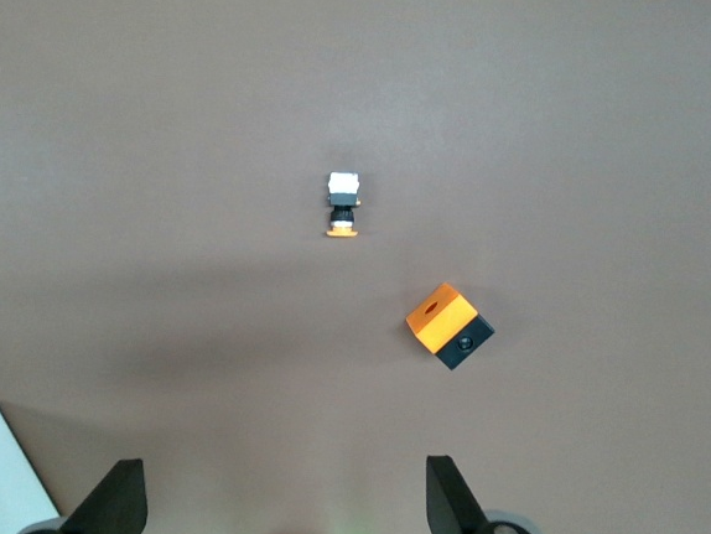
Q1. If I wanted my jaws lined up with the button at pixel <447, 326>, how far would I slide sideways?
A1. Laterally, the button at pixel <447, 326> lies away from the gripper tips by 16.6 cm right.

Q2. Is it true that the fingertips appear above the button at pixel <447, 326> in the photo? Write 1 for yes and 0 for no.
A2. 0.

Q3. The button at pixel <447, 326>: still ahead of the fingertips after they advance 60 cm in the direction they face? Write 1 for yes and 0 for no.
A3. 0

